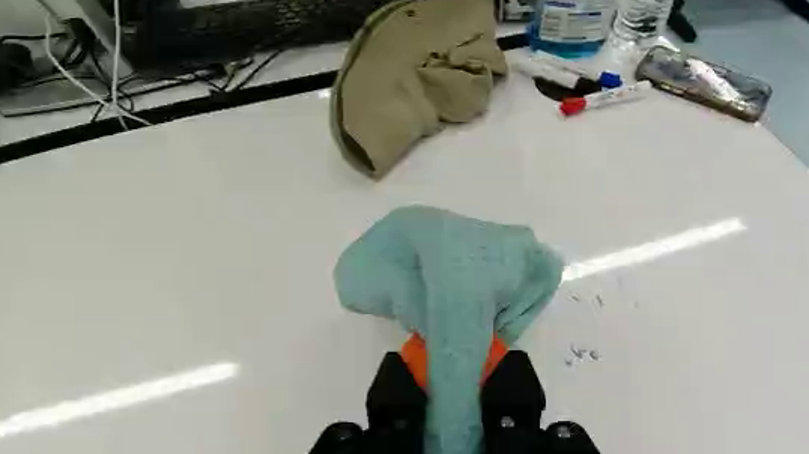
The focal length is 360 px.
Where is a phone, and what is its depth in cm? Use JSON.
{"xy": [736, 93], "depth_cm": 45.1}
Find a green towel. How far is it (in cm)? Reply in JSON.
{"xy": [462, 280], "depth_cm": 13.7}
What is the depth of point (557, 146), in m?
0.421
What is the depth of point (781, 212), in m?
0.372
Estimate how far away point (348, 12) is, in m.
0.505
